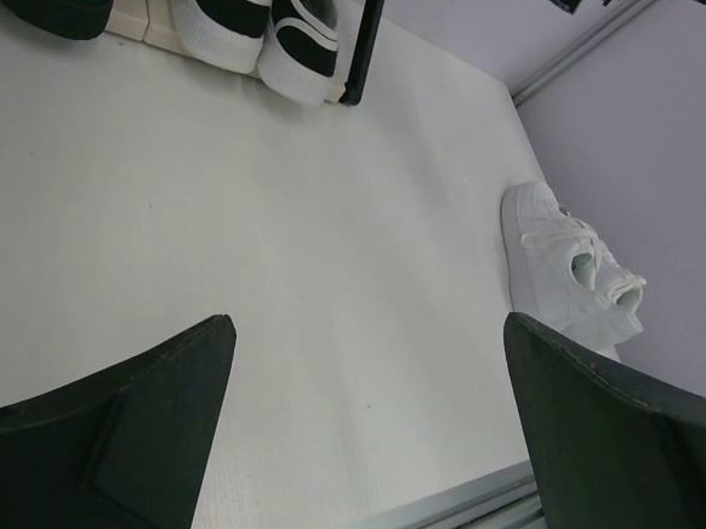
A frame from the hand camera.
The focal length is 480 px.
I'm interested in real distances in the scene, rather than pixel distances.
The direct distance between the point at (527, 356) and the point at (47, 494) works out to 4.3 inches.
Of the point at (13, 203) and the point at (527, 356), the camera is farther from the point at (13, 203).
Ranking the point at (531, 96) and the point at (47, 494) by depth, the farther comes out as the point at (531, 96).
